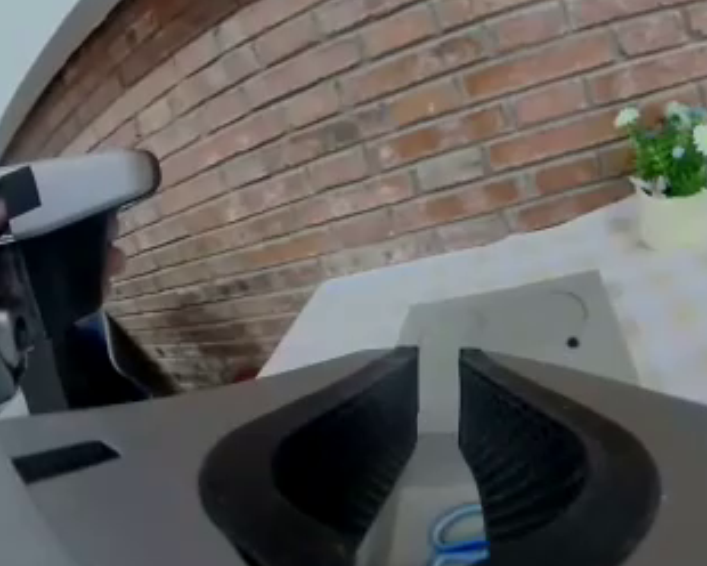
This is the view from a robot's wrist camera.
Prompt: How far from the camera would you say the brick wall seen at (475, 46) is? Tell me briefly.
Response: 15.3 in from the camera.

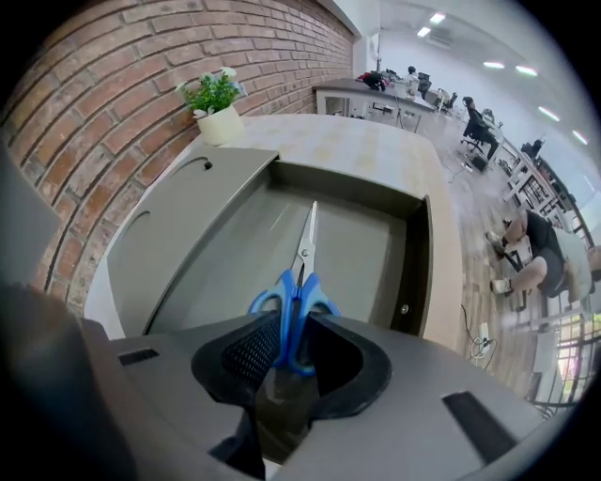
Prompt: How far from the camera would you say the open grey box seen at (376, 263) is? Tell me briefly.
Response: 4.6 in from the camera.

